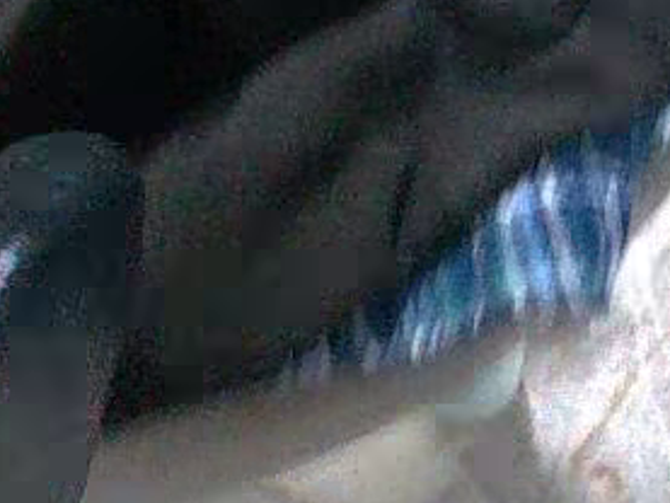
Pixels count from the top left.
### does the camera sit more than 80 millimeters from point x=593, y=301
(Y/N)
Y

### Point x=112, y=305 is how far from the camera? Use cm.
9.5

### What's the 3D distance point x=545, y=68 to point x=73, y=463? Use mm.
84

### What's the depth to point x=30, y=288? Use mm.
73

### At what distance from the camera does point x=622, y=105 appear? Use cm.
13.7

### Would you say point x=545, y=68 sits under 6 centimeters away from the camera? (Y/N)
N

